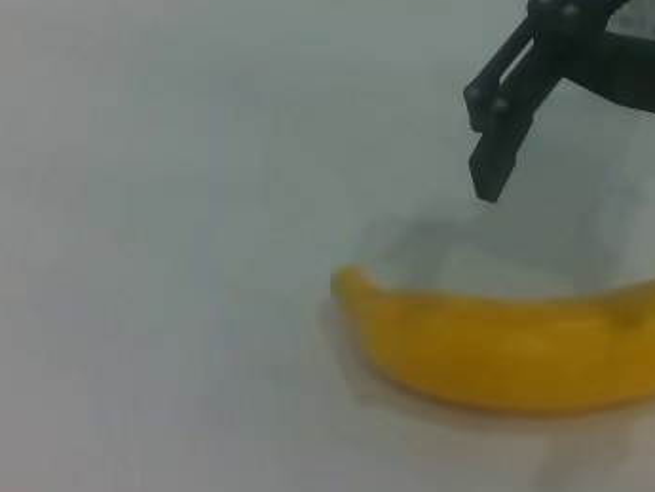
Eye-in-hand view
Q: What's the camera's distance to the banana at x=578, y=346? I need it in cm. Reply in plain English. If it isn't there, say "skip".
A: I'd say 39.8 cm.
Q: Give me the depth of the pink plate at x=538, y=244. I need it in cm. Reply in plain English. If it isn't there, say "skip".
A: skip
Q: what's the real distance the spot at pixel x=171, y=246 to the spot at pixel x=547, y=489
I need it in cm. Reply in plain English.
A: About 18.1 cm.
